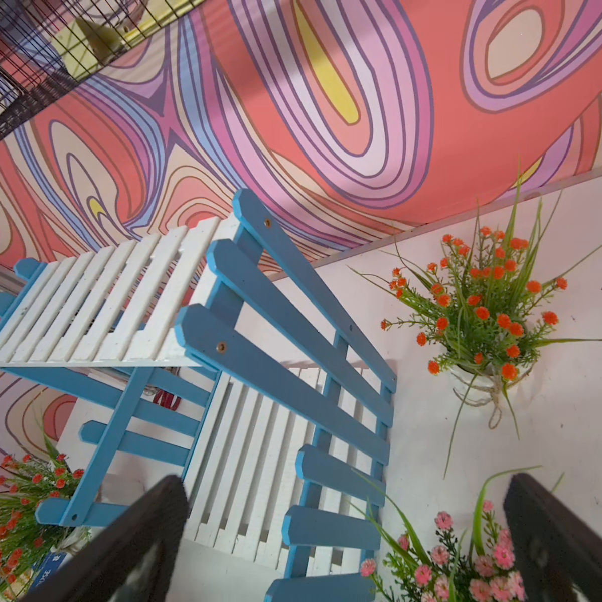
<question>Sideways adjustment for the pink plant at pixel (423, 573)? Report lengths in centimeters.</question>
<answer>right: 4.2 cm</answer>
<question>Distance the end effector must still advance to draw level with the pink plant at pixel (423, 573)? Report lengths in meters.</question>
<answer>0.047 m</answer>
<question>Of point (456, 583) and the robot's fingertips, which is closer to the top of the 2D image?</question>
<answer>the robot's fingertips</answer>
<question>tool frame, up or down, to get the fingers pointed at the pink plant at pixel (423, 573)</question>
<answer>down</answer>
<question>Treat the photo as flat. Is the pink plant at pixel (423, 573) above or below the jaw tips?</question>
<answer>below</answer>
